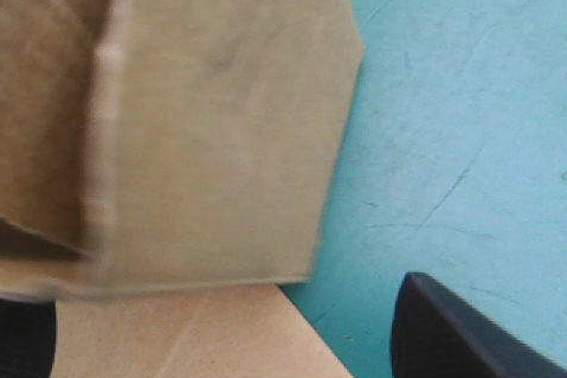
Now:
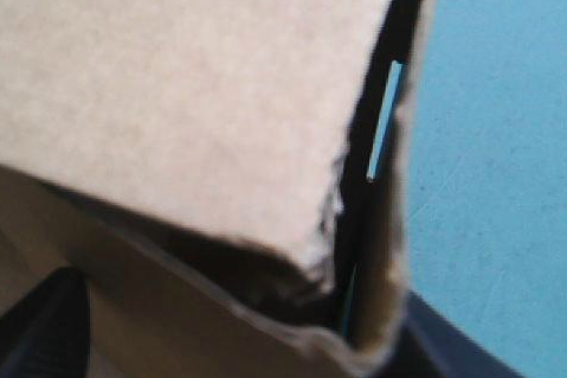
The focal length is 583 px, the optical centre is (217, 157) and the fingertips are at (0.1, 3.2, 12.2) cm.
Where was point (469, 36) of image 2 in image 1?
out of view
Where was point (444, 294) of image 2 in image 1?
[429, 51]
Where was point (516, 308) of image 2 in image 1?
[500, 62]
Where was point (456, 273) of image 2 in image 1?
[444, 30]
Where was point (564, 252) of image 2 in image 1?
[560, 8]
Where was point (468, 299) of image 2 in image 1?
[451, 54]
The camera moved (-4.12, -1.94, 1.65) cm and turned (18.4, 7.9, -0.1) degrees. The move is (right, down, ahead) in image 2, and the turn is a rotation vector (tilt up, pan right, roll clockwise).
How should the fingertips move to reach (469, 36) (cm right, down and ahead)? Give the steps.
Match in image 1: out of view, so can't triangulate
Depth by eye ~ 31.7 cm
Right of the camera = (x - centre x) * depth / focal length = (469 - 217) * 31.7 / 583 = 13.7 cm
Down from the camera = (y - centre y) * depth / focal length = (36 - 157) * 31.7 / 583 = -6.6 cm
From the fingertips = (right, down, depth) - fingertips = (13.7, -6.6, 31.7) - (0.1, 3.2, 12.2) = (13.6, -9.8, 19.5) cm
Would the fingertips close on that exact spot? no
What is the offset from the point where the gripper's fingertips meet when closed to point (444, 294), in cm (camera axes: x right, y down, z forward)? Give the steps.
Match in image 1: (429, 51)
Lens distortion: small
With the camera's turn undone = (429, 51) rotated by (-18.4, -7.9, 0.1) degrees = (340, 241)
Disparity in x = 340 - 444 = -104 px
Pixels from centre = 340 - 217 = 123 px
Depth = (focal length * move right - pixels from centre * move ahead) / disparity = (583 * (-4.12) - 123 * 1.65) / (-104) = (-2401.96 - 202.95) / (-104) = -2604.91 / (-104) = 25.0 cm
Right of the camera ~ 9.6 cm
Down from the camera ~ 5.8 cm
From the fingertips = (right, down, depth) - fingertips = (9.6, 5.8, 25.0) - (0.1, 3.2, 12.2) = (9.5, 2.6, 12.8) cm
Would the fingertips close on that exact spot? no
